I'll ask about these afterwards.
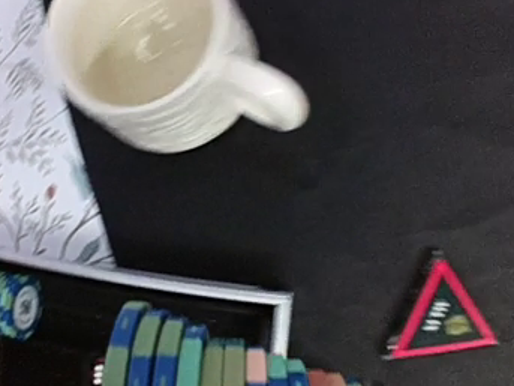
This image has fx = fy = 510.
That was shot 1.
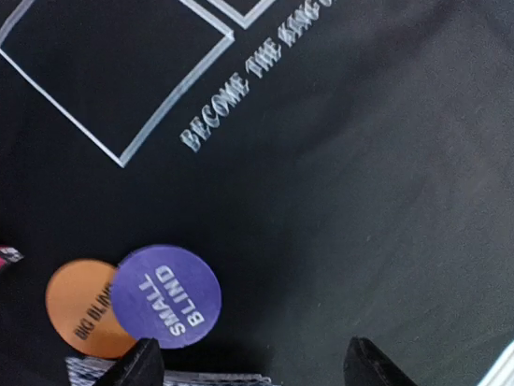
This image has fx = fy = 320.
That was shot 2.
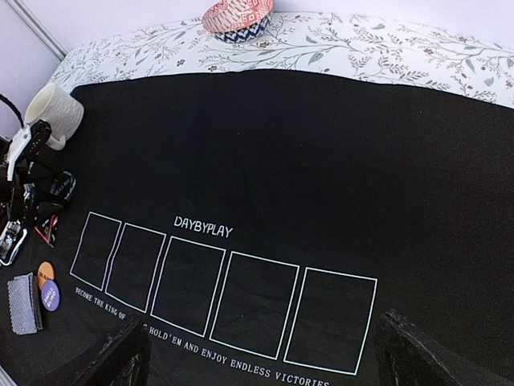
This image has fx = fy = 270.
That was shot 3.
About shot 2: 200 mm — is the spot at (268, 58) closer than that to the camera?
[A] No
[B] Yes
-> B
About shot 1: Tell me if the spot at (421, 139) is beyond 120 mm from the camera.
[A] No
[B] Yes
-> B
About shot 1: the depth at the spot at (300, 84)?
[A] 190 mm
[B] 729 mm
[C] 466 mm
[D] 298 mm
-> D
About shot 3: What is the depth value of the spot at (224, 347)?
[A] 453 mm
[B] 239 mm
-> B
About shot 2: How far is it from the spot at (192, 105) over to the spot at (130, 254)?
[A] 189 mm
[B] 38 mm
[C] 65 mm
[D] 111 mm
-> C
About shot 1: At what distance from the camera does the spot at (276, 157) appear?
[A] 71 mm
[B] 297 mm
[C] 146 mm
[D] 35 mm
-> B
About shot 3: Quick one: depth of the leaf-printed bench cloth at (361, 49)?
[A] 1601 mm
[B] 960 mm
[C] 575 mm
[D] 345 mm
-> D
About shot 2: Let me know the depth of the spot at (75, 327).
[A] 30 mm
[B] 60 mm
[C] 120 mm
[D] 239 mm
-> C
